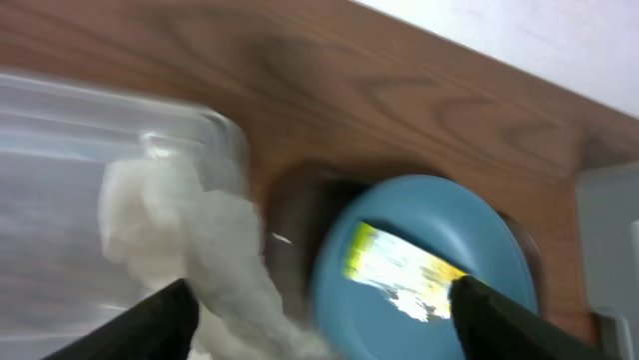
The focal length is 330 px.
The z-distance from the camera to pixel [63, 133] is 23 cm.
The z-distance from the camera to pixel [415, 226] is 30 cm.
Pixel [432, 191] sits 28 cm from the camera.
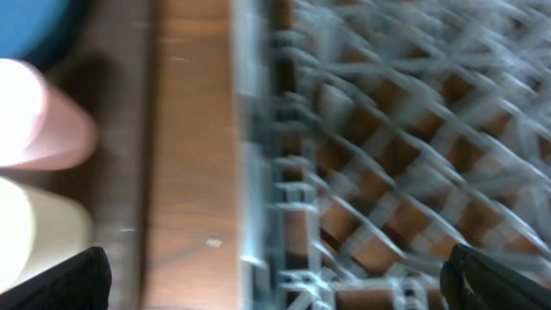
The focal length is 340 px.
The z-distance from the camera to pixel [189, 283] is 28 cm.
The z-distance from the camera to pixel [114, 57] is 32 cm.
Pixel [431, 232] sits 27 cm from the camera.
